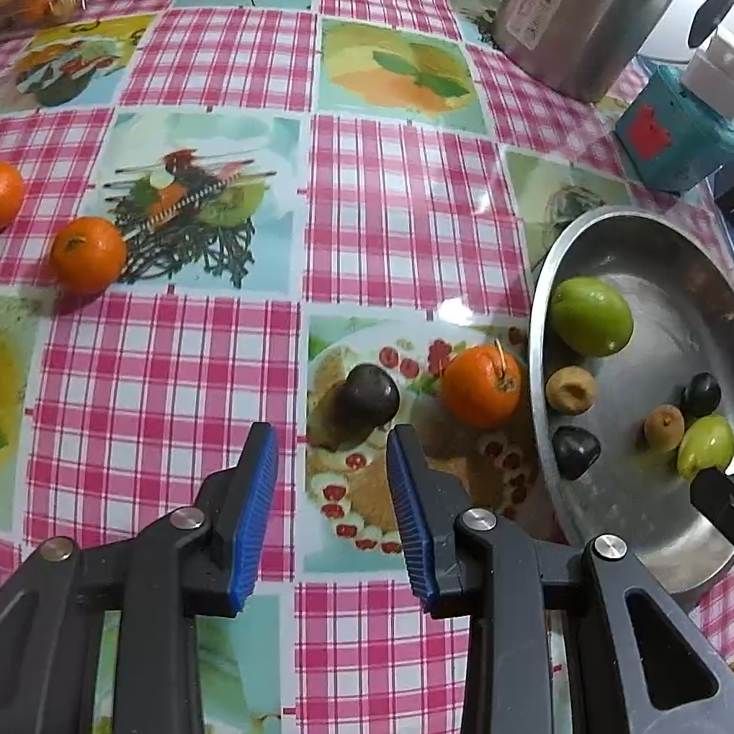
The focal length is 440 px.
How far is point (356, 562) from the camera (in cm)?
16.7
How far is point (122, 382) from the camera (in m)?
0.181
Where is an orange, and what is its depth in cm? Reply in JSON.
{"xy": [482, 385], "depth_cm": 17.2}
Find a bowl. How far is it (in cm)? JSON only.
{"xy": [673, 316], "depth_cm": 23.7}
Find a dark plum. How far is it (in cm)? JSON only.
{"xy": [369, 397], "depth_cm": 17.5}
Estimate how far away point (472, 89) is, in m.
0.280
